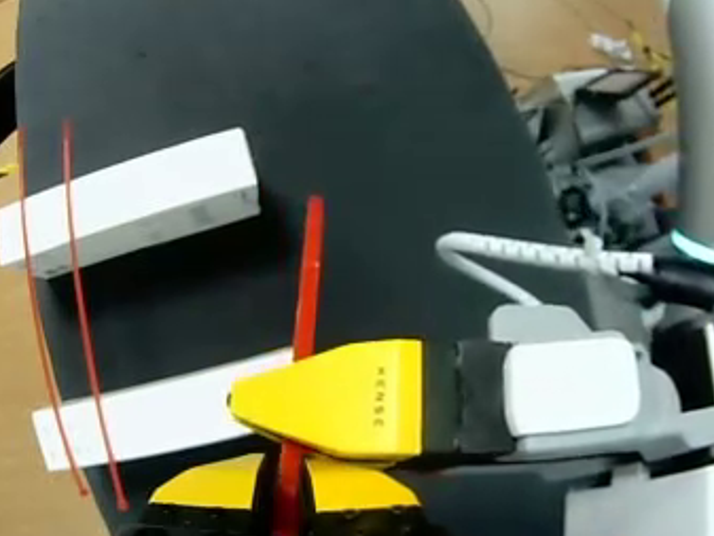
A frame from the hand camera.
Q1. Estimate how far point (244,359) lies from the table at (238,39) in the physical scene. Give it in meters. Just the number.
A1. 0.421

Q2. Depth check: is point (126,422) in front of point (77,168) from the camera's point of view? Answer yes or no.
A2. yes

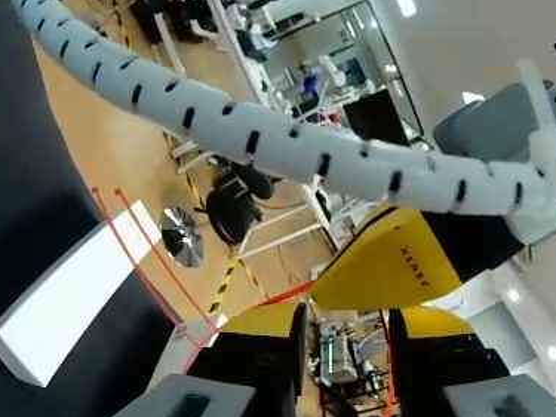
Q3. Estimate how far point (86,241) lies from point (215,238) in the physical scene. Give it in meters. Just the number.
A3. 1.896

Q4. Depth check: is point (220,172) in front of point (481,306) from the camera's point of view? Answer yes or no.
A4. yes

